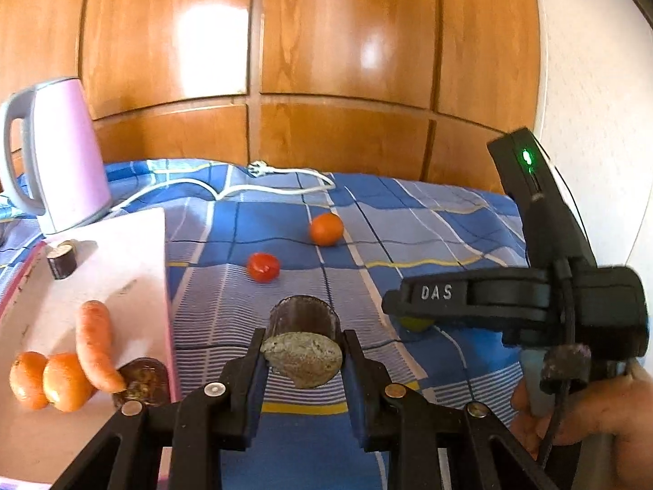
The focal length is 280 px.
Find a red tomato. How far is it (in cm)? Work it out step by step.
Pixel: (264, 268)
Edges: (247, 267), (279, 267)
Span in pixels = 279 - 247 = 32 px
Actual span: about 2.9 cm
Depth = focal length * actual span / span in pixels = 280 * 2.9 / 32 = 25.4 cm
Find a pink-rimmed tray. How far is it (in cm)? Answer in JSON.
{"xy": [111, 259], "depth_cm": 25.6}
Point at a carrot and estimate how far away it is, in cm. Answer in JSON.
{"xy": [93, 331], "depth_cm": 13.5}
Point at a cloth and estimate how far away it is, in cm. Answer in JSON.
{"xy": [304, 478], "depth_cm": 10.9}
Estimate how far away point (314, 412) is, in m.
0.14
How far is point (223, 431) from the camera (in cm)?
6.4
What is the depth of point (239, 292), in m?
0.24
